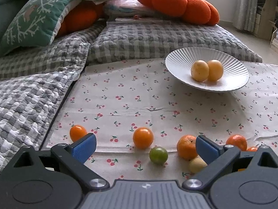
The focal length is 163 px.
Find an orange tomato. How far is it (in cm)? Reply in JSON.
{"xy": [142, 138], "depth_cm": 24.5}
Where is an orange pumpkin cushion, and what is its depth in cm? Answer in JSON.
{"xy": [177, 3], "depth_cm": 49.5}
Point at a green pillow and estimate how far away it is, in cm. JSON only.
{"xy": [35, 19], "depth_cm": 39.8}
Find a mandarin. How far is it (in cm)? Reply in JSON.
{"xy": [186, 146], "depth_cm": 22.5}
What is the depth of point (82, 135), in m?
0.252
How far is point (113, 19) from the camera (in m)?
0.584
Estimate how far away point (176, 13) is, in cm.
52.1
